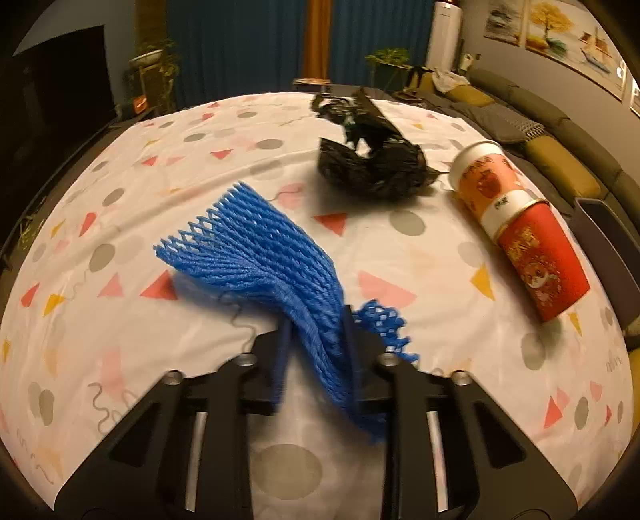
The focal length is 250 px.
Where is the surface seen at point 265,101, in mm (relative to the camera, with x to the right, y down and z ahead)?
(-97, -287, 384)

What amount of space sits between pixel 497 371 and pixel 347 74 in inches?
130.35

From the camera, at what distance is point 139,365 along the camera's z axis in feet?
0.333

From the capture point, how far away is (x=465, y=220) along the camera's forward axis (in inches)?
7.70

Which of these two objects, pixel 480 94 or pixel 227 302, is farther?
pixel 480 94

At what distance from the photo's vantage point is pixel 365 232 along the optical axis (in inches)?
6.94

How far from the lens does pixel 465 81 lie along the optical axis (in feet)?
5.538

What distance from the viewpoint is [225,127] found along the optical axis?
0.302 metres

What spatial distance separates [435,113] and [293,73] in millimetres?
2762

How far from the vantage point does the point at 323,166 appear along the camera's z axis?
211mm

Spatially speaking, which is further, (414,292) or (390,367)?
(414,292)

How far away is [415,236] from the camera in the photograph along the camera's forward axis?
6.98 inches

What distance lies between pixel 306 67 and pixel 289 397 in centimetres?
322.8

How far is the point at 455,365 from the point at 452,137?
393 millimetres

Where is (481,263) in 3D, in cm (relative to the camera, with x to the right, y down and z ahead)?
(13.3, 0.7, 16.4)

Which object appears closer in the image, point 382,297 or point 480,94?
point 382,297

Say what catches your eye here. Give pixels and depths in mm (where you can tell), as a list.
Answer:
- tabletop [120,320]: 116 mm
- black bag [372,168]: 176 mm
- blue net [256,260]

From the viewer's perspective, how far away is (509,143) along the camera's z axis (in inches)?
46.29
